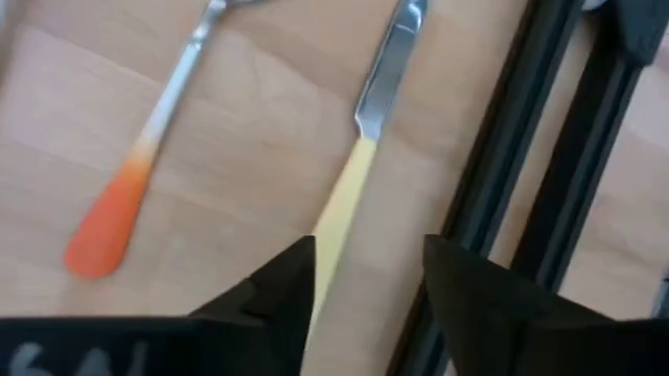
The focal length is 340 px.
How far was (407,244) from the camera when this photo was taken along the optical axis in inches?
7.19

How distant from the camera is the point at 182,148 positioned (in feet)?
0.486

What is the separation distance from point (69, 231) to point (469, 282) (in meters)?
0.155

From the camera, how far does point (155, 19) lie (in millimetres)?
140

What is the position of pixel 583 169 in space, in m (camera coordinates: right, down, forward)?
(0.140, -0.011, 0.189)

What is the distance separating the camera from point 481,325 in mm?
72

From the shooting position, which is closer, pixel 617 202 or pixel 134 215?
pixel 134 215

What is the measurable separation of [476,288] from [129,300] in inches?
5.77

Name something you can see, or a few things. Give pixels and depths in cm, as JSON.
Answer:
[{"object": "yellow-handled knife", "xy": [345, 198], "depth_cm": 17.0}]

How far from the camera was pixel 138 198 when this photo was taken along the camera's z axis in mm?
145

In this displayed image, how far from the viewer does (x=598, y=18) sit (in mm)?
185

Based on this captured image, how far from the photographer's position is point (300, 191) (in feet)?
0.539

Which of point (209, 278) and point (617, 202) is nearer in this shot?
point (209, 278)

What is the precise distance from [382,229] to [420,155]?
0.044m

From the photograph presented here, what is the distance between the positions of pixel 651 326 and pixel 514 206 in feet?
0.554

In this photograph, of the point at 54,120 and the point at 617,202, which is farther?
the point at 617,202

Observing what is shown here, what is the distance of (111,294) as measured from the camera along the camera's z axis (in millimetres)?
147

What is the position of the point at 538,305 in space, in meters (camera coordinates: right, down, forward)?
(0.037, 0.021, 0.061)
